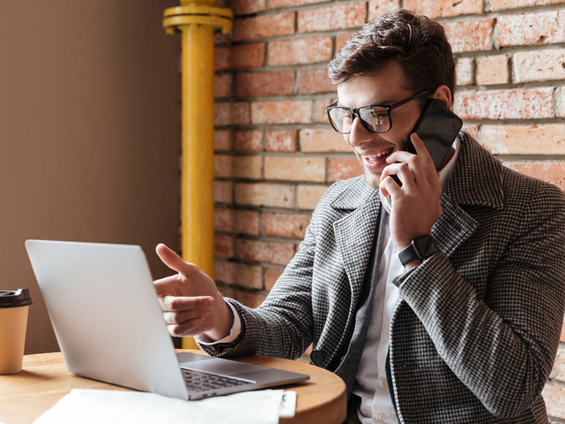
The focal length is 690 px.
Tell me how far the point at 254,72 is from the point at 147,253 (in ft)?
2.31

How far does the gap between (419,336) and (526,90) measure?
0.76m

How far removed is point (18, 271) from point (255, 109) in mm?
894

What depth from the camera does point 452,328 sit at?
1201 mm

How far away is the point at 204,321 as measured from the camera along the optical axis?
129cm

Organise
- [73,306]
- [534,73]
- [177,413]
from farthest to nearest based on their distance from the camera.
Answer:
[534,73] → [73,306] → [177,413]

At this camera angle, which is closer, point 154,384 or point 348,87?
point 154,384

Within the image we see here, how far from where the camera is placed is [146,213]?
234cm

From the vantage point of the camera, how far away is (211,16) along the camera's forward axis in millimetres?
2176

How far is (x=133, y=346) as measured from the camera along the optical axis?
103 cm

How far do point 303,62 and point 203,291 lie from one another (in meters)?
1.06

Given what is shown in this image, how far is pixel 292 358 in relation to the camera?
1535 mm

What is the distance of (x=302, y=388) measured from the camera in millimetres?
1077

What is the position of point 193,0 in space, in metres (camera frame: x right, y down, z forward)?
(-0.28, -0.66, 2.14)

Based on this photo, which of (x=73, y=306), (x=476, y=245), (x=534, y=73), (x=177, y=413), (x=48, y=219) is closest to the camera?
(x=177, y=413)

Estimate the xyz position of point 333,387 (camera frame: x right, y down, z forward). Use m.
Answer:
(0.08, 0.28, 1.09)

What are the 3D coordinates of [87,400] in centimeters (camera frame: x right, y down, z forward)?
(-29, 28, 101)

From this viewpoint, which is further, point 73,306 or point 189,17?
point 189,17

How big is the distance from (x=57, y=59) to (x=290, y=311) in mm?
1077

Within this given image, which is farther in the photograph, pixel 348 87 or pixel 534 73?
pixel 534 73

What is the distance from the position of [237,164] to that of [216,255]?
13.2 inches

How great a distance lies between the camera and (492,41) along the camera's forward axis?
1.77 meters

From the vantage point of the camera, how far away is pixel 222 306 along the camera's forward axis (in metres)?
1.34
